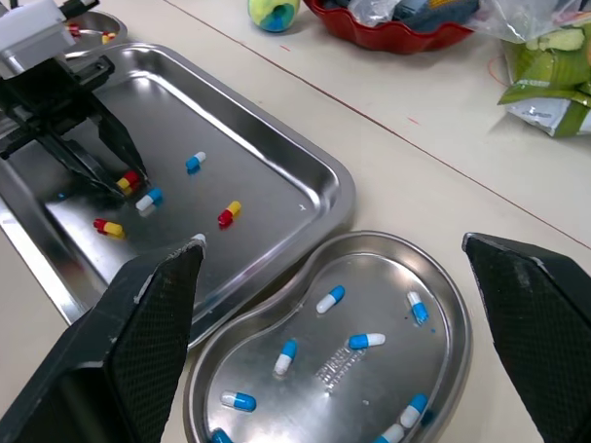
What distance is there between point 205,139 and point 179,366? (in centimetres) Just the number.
28.7
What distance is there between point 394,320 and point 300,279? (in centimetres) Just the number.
6.6
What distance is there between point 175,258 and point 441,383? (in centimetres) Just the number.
18.3
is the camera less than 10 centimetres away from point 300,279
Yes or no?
no
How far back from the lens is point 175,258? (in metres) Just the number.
0.081
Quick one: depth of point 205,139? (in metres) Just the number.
0.342
